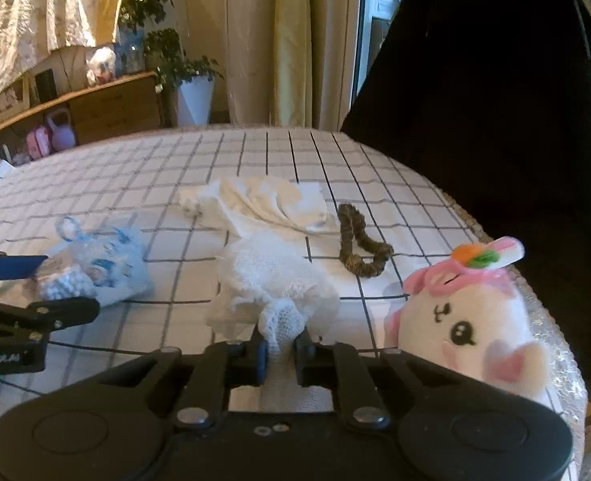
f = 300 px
(1) Quick one: the white gauze cloth at x=276, y=275 nearer the lens than the checked tablecloth at x=128, y=179? Write 1 for yes and 0 for no.
Solution: 1
(2) between the brown scrunchie at x=357, y=247 and the pink-and-white plush toy at x=469, y=319 which is further from camera
Solution: brown scrunchie
(3) Which one is less deep in the scene, the point at x=148, y=293 or the point at x=478, y=158?
Solution: point at x=148, y=293
(4) What depth would a depth sensor at the camera report for the cream cloth at x=264, y=203 (cm)?
Solution: 30.7
(5) Work out which of the blue patterned pouch at x=116, y=259 and the point at x=288, y=13 is closer to the camera.
Solution: blue patterned pouch at x=116, y=259
